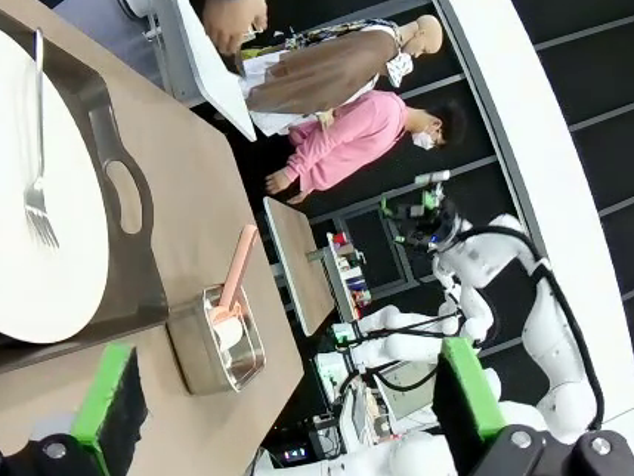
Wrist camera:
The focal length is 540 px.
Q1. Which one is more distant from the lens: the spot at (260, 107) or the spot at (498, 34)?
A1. The spot at (498, 34)

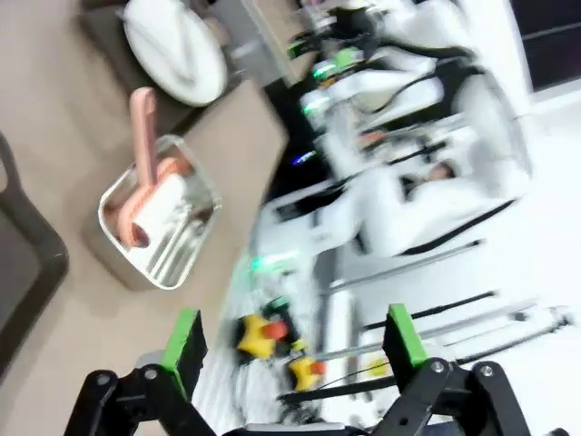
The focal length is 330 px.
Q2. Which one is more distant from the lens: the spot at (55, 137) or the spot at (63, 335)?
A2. The spot at (55, 137)

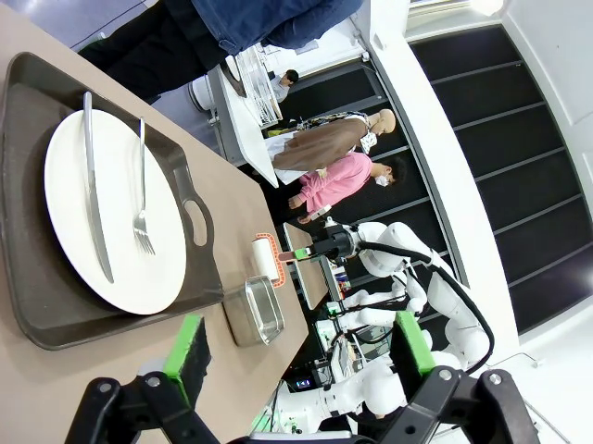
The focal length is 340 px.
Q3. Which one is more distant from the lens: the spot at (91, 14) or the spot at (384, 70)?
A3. The spot at (384, 70)

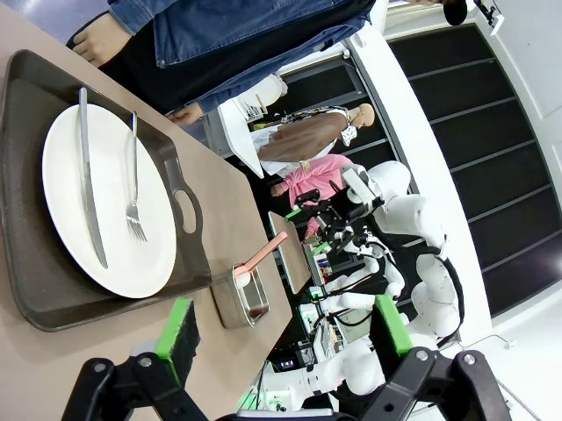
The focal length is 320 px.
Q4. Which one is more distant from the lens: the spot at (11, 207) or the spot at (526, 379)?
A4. The spot at (526, 379)

